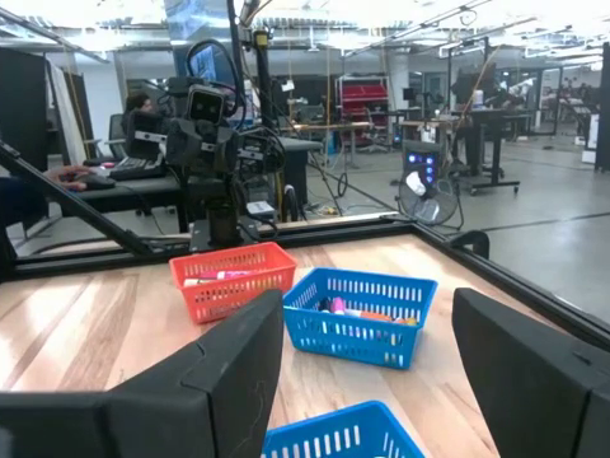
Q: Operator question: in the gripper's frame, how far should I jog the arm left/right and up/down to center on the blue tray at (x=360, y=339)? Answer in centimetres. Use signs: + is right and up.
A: 1.9, -18.4
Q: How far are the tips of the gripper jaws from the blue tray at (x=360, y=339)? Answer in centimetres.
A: 30.7
